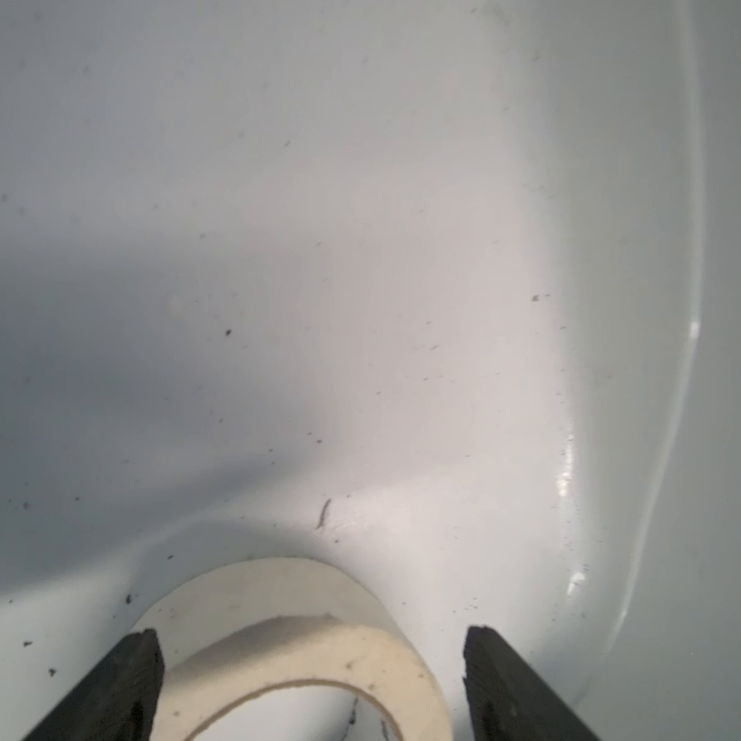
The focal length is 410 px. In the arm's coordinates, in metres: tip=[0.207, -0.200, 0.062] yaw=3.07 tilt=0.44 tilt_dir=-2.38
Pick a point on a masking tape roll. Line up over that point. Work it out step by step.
Masking tape roll: pixel (270, 623)
Where the gripper would land: (273, 525)
Gap right in the image ≈ -0.008 m
Gap up in the image ≈ -0.010 m
Image right, in the arm's axes = (cos(yaw), sin(yaw)) = (cos(3.07), sin(3.07)) = (-0.997, 0.072)
Image up, in the arm's axes = (-sin(yaw), cos(yaw)) = (-0.072, -0.997)
Move = gap right × image right + gap up × image up = -0.008 × (-0.997, 0.072) + (-0.010) × (-0.072, -0.997) = (0.009, 0.009) m
Target = tip + move = (0.207, -0.200) + (0.009, 0.009) = (0.216, -0.191) m
Length of the move = √(0.009² + 0.009²) = 0.013 m
Lined up before moving (within 0.02 m)? 0.013 < 0.02, so yes
